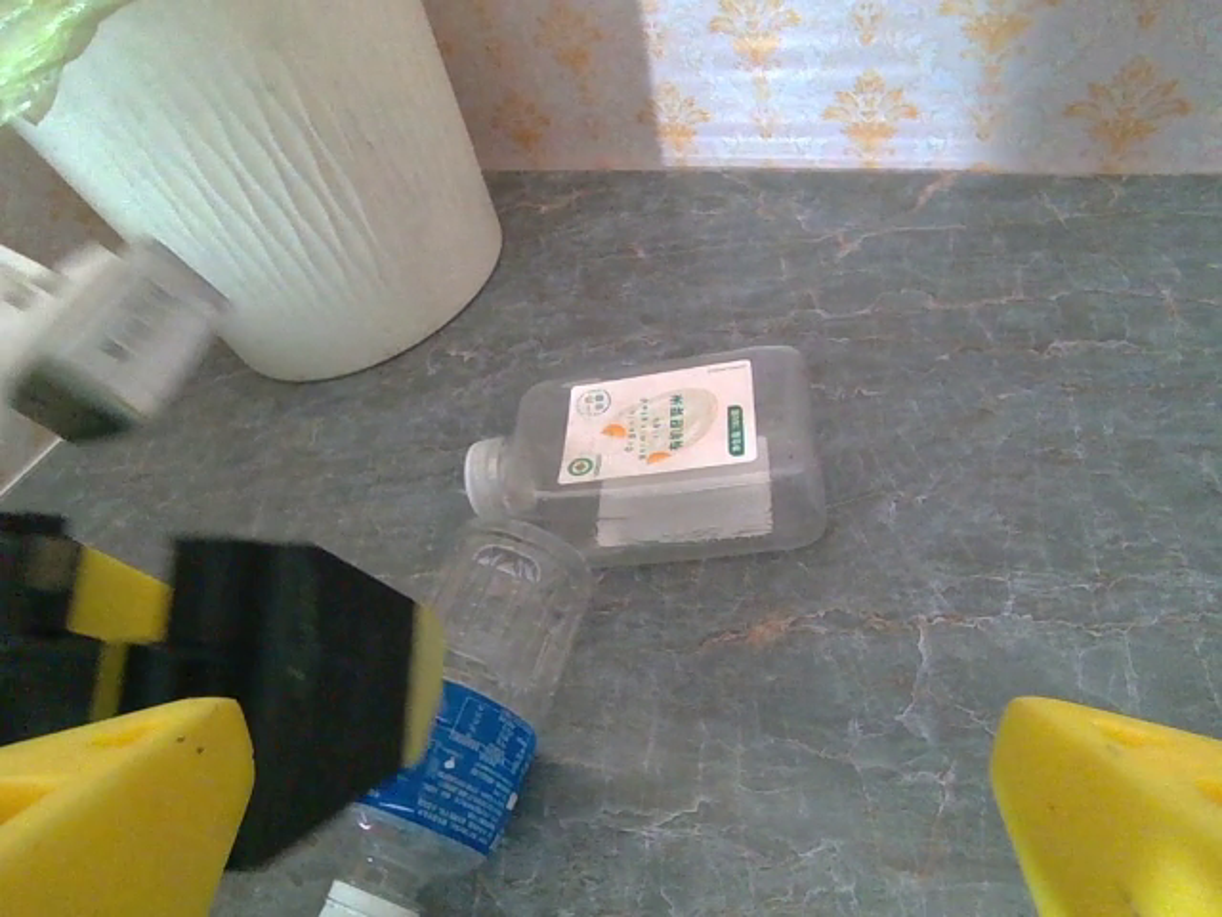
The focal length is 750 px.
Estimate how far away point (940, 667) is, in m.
0.283
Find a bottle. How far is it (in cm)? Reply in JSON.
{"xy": [680, 459], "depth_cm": 31.5}
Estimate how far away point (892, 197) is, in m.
0.478
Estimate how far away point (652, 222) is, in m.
0.533
